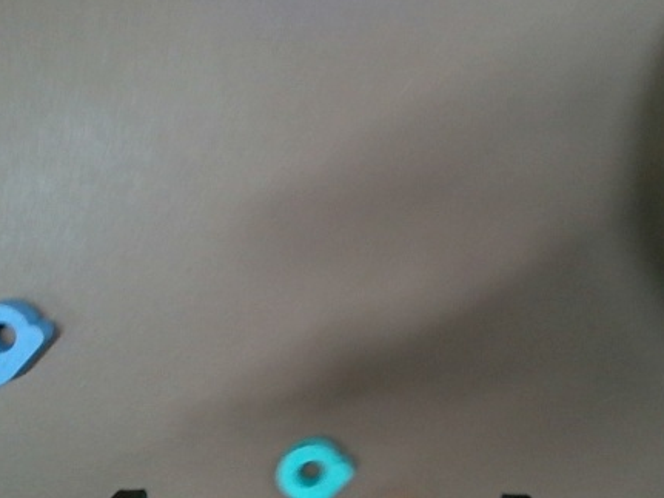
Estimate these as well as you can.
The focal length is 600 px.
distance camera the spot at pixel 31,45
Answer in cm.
21.4 centimetres
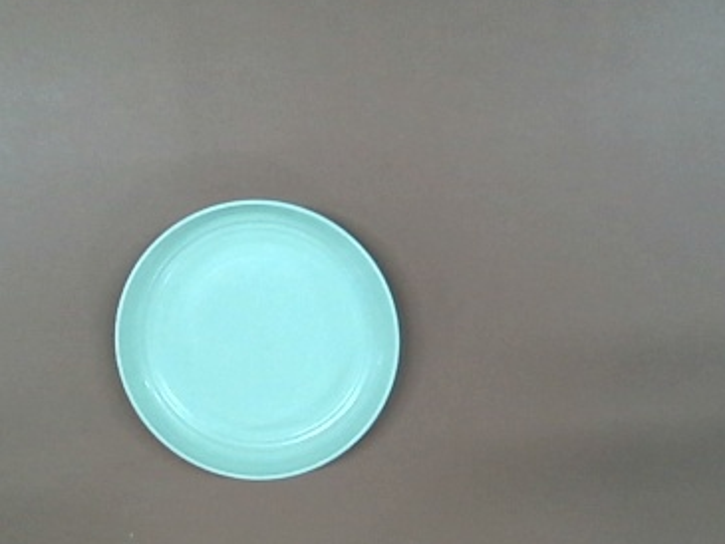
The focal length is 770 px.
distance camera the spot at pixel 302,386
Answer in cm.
55.3 centimetres
